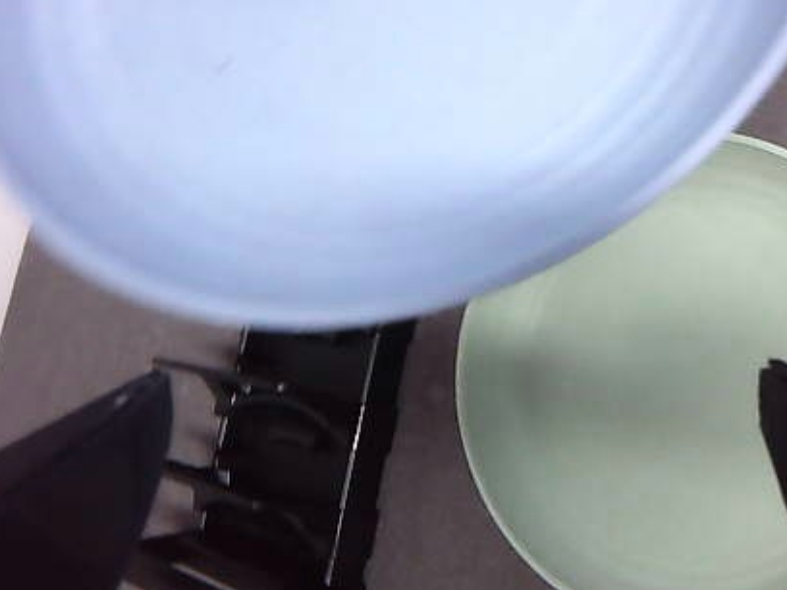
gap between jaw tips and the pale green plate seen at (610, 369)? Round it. about 0.27 m
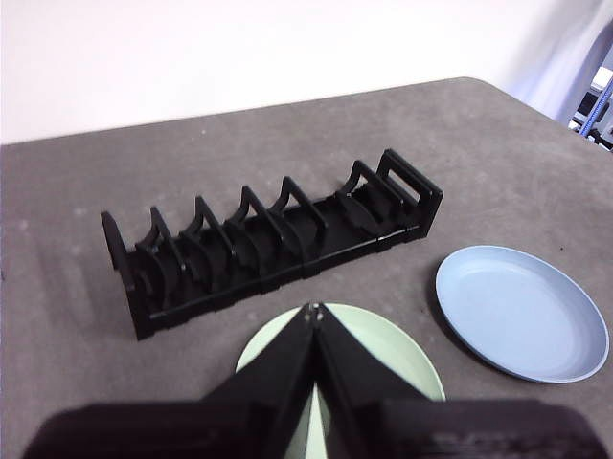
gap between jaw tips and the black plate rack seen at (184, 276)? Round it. about 0.33 m
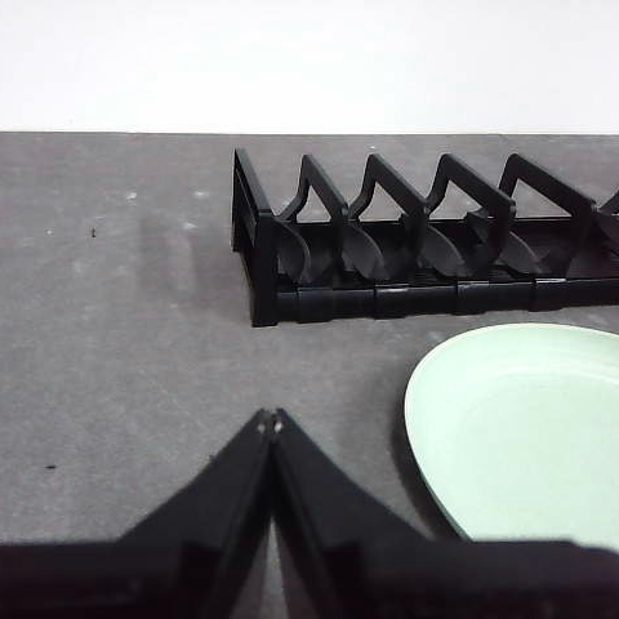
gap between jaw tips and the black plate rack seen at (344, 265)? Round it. about 0.27 m
